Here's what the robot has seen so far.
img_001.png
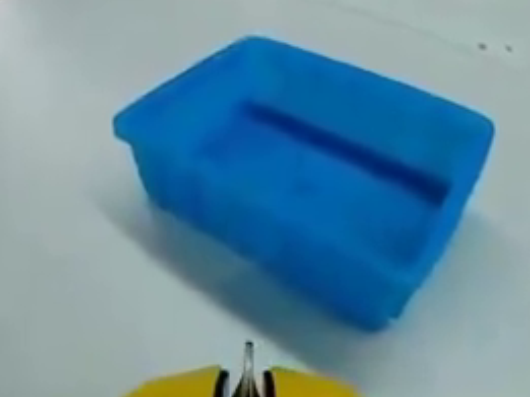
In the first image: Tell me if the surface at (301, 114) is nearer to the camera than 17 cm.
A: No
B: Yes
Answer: A
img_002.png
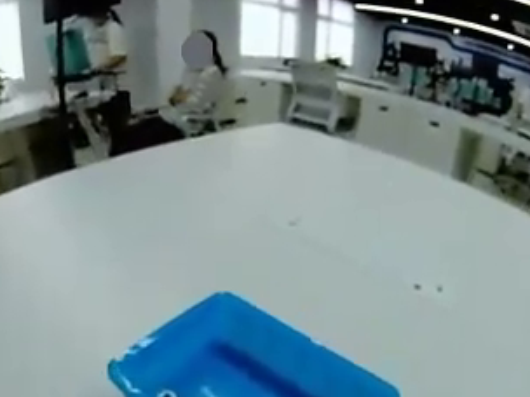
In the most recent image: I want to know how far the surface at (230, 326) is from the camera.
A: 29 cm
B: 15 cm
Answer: A
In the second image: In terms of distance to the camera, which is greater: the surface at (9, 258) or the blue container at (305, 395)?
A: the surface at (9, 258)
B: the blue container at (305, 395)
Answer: A
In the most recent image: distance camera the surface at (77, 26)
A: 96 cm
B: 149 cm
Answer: B
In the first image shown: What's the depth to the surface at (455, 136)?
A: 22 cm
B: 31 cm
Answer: A
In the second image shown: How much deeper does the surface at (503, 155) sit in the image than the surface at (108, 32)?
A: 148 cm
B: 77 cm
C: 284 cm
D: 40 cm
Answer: A
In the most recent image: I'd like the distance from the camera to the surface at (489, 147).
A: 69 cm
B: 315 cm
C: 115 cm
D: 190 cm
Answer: B
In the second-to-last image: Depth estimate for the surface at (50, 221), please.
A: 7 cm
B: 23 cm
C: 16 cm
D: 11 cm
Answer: B
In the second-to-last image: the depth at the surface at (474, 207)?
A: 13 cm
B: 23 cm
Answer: B
